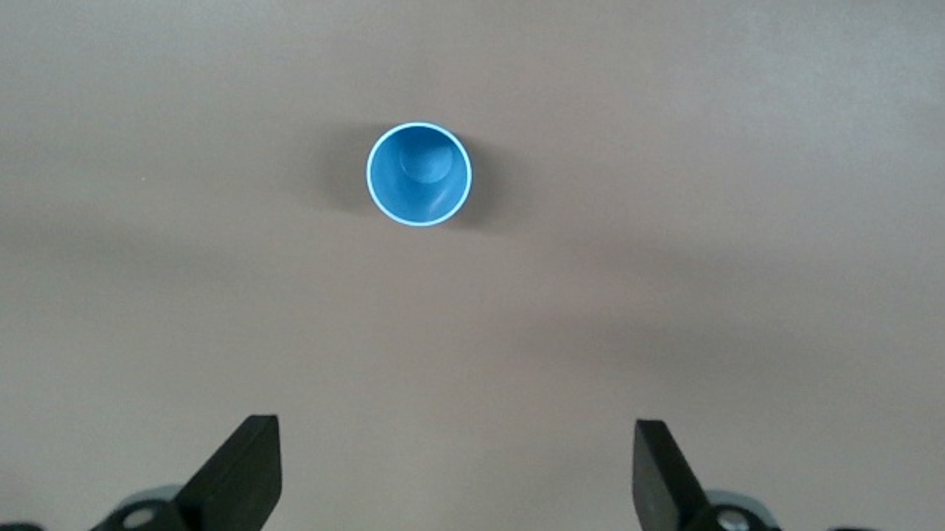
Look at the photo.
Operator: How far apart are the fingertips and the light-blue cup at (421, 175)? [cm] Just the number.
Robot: 41.0
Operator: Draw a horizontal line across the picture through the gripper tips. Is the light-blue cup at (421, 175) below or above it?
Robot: above
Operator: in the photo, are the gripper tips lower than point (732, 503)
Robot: no
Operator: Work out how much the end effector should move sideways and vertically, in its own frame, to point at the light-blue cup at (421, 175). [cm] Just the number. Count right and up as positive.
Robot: -6.0, 4.8
